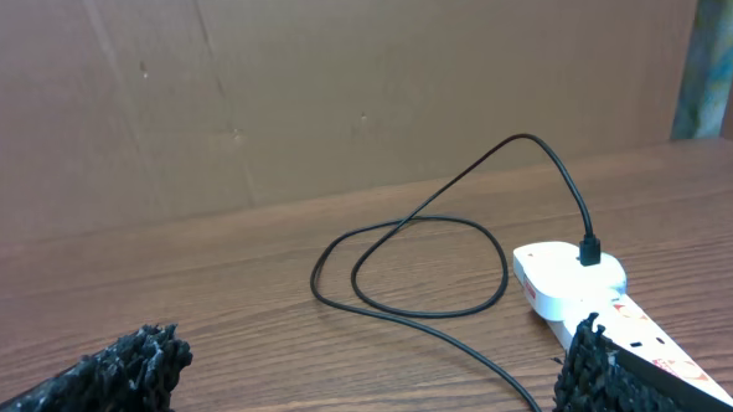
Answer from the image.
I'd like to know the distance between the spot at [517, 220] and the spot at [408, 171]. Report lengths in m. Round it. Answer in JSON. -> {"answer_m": 0.20}
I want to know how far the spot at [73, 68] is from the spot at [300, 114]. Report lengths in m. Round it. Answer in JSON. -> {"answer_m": 0.32}
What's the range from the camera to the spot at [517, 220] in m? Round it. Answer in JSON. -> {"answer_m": 0.49}
